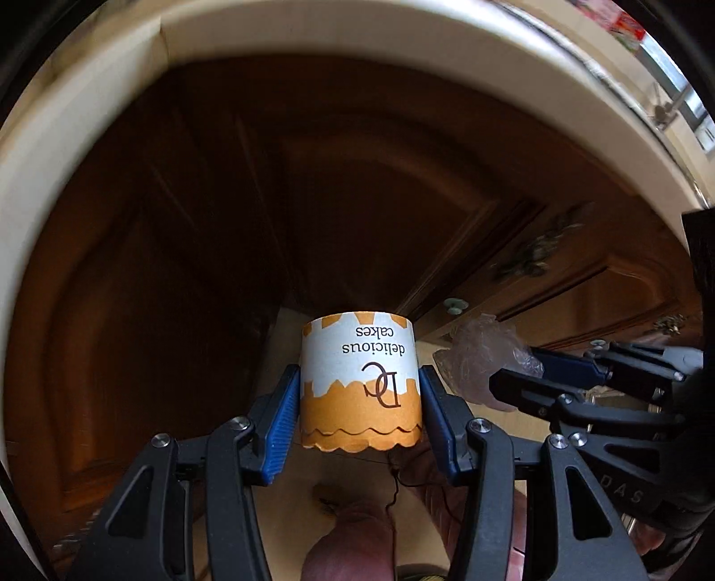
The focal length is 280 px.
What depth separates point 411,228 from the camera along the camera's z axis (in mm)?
260

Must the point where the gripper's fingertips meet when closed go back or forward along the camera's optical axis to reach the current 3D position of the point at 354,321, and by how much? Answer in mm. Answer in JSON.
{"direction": "back", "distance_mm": 33}

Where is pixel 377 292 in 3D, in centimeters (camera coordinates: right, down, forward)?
(3.5, -1.7, 44.6)

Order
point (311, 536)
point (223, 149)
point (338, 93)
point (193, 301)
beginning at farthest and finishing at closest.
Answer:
point (311, 536) > point (193, 301) > point (223, 149) > point (338, 93)

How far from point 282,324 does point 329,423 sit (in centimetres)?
67.2

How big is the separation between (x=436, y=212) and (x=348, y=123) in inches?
4.26

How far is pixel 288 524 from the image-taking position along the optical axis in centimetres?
56.9

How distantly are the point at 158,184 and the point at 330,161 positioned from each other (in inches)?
5.78

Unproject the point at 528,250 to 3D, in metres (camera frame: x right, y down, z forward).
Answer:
(0.159, -0.048, 0.214)

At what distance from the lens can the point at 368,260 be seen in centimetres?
35.2

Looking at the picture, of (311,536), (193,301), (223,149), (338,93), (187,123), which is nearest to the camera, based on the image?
(338,93)

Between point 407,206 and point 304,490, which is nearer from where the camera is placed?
point 407,206

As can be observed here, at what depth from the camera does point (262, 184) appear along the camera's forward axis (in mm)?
252

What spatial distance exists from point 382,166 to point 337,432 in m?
0.187

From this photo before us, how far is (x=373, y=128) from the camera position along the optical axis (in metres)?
0.162

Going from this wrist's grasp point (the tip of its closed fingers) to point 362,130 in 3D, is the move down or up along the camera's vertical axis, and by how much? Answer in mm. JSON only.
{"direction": "up", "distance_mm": 155}

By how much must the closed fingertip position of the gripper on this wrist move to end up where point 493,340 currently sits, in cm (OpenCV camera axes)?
(7.3, -1.5, 0.3)

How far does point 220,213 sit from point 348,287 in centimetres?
24.0

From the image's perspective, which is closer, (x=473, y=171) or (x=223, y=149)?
(x=473, y=171)

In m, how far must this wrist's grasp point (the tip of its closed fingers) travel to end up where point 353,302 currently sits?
0.397

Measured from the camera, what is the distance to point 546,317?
1.248ft

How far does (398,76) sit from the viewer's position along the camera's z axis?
0.114 metres

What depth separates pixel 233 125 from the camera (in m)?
0.176

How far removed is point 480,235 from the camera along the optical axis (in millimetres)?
233

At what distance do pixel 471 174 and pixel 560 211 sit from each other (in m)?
0.079

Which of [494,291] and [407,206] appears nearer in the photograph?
[407,206]

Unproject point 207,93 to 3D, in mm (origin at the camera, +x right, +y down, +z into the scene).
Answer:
(-111, -157, 140)
